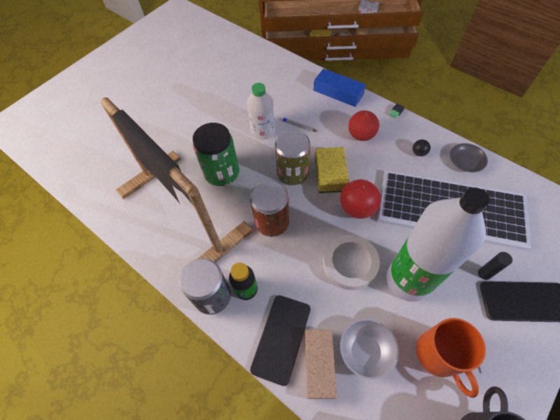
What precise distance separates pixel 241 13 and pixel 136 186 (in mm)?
1767

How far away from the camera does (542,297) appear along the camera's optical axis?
69.5 cm

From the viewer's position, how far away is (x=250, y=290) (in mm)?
682

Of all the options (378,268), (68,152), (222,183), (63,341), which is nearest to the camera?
(378,268)

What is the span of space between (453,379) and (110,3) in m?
2.548

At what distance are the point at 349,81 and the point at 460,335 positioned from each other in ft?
2.104

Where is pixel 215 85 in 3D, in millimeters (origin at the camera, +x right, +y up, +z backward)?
(-175, 339, -1013)

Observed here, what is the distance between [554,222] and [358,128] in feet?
1.487

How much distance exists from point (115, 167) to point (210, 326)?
1.497 feet

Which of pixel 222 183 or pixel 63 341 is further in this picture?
pixel 63 341

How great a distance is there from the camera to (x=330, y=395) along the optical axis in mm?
610

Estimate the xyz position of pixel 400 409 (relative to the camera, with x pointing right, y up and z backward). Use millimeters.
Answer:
(201, -333, -621)

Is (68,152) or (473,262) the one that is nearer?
(473,262)

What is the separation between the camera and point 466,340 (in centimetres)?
63.0

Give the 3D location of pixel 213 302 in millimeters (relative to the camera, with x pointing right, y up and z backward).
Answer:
(-116, -160, -645)

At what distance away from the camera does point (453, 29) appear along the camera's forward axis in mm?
2071

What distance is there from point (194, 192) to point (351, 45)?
1449 millimetres

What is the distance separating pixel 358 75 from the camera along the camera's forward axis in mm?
1919

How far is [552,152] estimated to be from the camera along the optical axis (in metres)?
1.639

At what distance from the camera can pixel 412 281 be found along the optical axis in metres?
0.627

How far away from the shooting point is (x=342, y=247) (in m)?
0.765

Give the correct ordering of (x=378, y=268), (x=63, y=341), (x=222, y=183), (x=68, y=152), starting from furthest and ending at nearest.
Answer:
1. (x=63, y=341)
2. (x=68, y=152)
3. (x=222, y=183)
4. (x=378, y=268)

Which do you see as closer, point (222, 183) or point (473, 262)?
point (473, 262)
